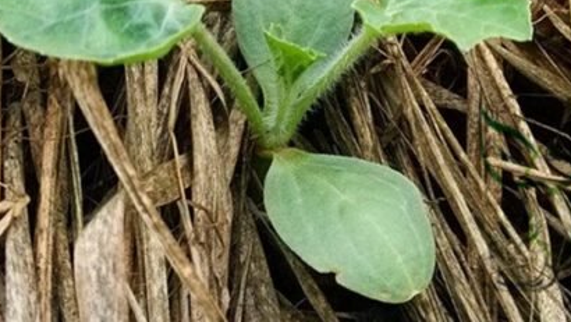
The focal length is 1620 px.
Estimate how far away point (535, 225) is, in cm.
29.8
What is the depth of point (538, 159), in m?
0.304
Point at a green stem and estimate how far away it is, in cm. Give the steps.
Location: (318, 88)
Edge pixels: (265, 148), (372, 29)
Span in pixels = √((372 - 265)² + (148 - 29)²) = 160 px
Physical span ≈ 2.9 cm
Depth = focal length × physical span / span in pixels = 1620 × 2.9 / 160 = 29.4 cm
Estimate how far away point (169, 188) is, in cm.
29.0
